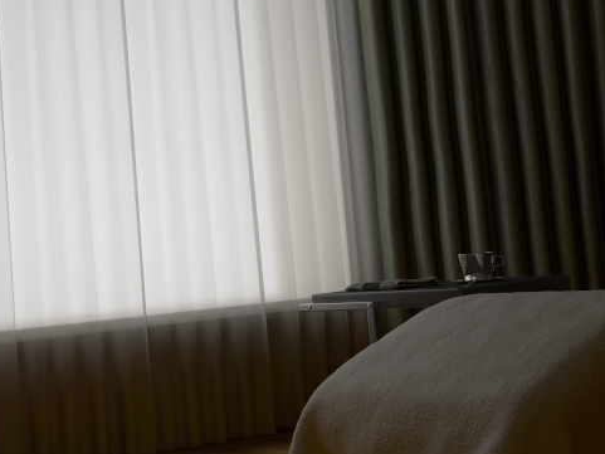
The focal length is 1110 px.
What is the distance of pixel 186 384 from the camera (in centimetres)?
363

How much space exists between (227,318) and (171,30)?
99 cm

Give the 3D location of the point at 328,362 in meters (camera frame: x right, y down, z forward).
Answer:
(0.09, 0.48, 4.02)

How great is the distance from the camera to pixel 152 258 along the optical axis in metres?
3.61

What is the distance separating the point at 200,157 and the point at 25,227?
67 cm

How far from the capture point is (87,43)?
3530 mm

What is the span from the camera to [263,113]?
3922 mm

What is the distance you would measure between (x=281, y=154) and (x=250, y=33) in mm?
441

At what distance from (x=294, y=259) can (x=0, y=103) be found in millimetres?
1212

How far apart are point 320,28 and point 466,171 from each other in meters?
0.74

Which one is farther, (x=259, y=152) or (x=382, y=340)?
(x=259, y=152)

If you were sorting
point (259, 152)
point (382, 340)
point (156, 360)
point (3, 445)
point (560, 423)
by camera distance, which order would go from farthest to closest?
point (259, 152)
point (156, 360)
point (3, 445)
point (382, 340)
point (560, 423)

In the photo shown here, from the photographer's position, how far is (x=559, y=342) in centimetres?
209

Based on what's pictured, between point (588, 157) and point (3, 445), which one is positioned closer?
point (3, 445)

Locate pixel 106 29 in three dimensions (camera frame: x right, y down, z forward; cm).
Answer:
(-63, -64, 354)

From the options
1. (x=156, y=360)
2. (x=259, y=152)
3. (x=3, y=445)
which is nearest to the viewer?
(x=3, y=445)

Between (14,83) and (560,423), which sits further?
(14,83)

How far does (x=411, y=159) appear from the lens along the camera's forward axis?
4.07 m

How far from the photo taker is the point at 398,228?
4.09m

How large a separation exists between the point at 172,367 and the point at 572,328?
1.79 m

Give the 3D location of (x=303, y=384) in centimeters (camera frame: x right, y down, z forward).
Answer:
(0, 54, 389)

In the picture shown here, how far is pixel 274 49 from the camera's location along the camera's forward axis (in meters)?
3.97

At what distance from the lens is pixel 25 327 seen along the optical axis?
10.9ft
